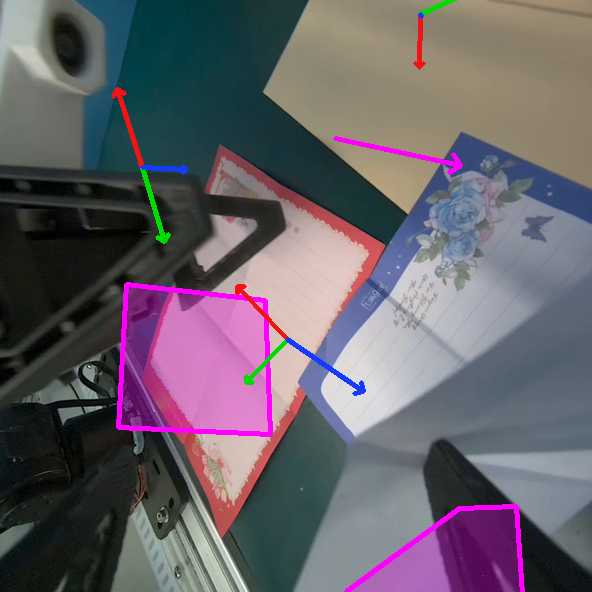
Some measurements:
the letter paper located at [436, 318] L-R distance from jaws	8.3 cm right
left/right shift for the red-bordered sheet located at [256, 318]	1.2 cm left
